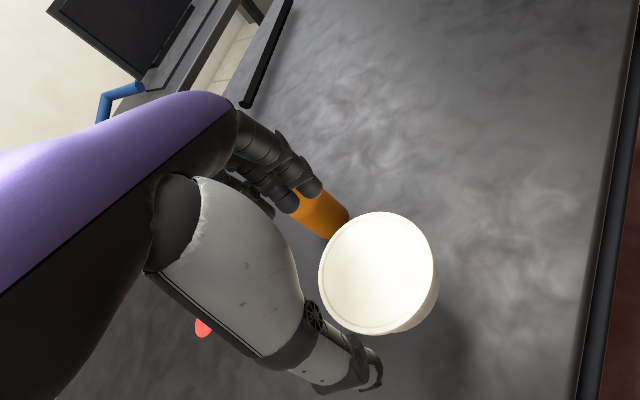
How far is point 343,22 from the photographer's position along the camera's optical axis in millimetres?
842

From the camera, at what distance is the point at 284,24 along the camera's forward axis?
981 millimetres

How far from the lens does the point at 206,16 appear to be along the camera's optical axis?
1.74 meters

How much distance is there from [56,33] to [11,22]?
0.735 feet

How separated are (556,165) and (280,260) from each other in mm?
435

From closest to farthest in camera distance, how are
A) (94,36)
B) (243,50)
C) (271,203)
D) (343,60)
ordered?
(271,203), (343,60), (94,36), (243,50)

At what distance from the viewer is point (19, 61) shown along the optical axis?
211.2cm

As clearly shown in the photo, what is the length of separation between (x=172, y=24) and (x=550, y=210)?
2111 millimetres

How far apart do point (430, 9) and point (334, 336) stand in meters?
0.72

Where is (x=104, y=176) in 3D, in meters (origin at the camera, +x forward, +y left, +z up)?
(0.100, 0.065, 0.007)

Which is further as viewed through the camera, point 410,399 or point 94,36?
point 94,36

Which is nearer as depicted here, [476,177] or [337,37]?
[476,177]

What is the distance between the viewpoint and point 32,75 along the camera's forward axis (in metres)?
2.17

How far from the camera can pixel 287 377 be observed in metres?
0.50

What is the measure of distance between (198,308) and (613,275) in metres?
0.47

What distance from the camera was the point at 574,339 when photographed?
34.5cm

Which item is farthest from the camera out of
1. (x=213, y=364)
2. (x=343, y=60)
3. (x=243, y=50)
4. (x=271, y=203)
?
(x=243, y=50)

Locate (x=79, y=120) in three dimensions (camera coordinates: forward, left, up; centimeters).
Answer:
(239.3, 173.5, 57.4)

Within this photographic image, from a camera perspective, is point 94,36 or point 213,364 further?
point 94,36

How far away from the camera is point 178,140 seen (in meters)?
0.14

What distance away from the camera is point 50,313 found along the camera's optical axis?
0.08 meters

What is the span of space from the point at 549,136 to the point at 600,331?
24.5 cm

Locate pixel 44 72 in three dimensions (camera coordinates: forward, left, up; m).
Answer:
(2.211, 1.837, 0.850)
